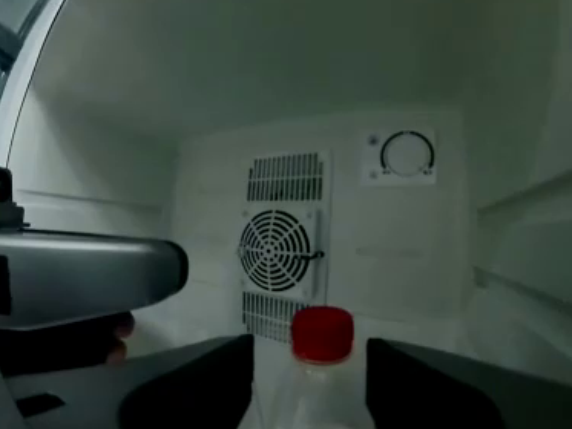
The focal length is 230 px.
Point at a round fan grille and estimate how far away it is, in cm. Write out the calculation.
Pixel: (279, 245)
Edge pixels: (255, 214), (294, 285)
Span in the image = √((294 − 255)² + (285 − 214)²) = 81 px
Physical span ≈ 8.4 cm
Depth = focal length × physical span ÷ span in the image = 230 × 8.4 ÷ 81 = 23.9 cm
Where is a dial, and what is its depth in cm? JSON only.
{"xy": [407, 153], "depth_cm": 18.6}
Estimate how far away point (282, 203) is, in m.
0.235
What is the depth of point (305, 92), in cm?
18.1
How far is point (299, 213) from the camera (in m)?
0.223
